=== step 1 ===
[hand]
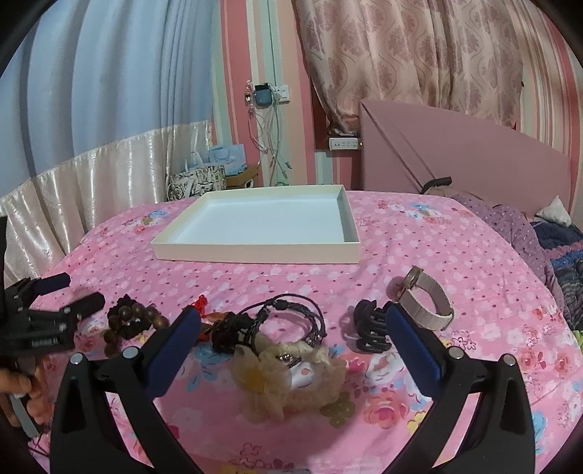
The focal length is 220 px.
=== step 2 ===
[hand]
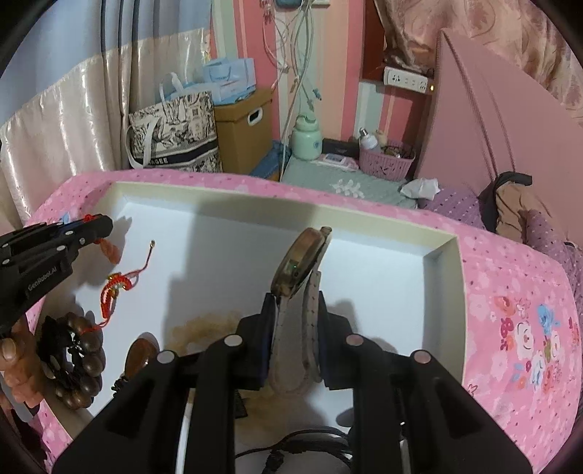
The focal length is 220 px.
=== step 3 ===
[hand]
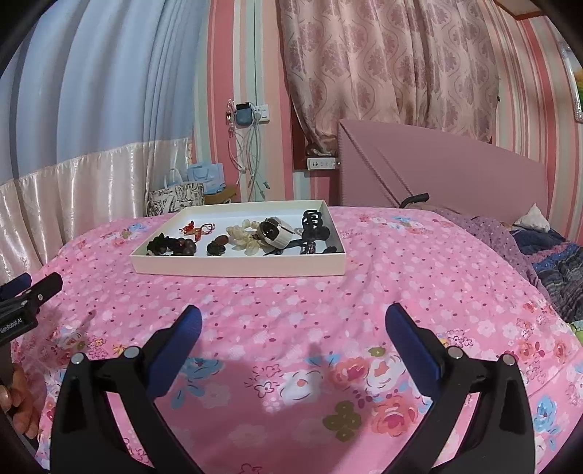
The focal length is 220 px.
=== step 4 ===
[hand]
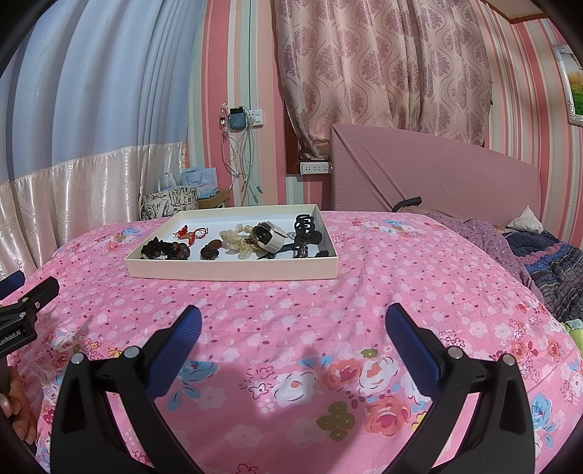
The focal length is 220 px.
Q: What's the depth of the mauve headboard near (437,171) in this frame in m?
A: About 1.006 m.
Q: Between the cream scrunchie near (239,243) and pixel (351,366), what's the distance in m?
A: It comes to 0.270 m.
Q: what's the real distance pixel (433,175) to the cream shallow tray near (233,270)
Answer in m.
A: ~1.178 m
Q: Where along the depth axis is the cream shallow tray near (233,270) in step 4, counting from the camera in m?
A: Depth: 0.287 m.
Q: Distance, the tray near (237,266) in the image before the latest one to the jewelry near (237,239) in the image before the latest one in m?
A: The distance is about 0.093 m.
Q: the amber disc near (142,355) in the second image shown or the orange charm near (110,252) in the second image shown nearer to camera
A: Closer: the amber disc
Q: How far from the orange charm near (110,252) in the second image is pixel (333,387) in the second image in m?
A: About 0.202 m, straight-line.
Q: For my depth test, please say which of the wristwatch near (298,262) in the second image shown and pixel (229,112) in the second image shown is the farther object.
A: Pixel (229,112) in the second image shown is further.
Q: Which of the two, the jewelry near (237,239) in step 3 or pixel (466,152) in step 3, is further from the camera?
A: Pixel (466,152) in step 3 is more distant.
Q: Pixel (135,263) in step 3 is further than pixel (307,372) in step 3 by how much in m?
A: I'd say 0.130 m.
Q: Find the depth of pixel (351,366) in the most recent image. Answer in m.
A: 0.164 m, roughly.
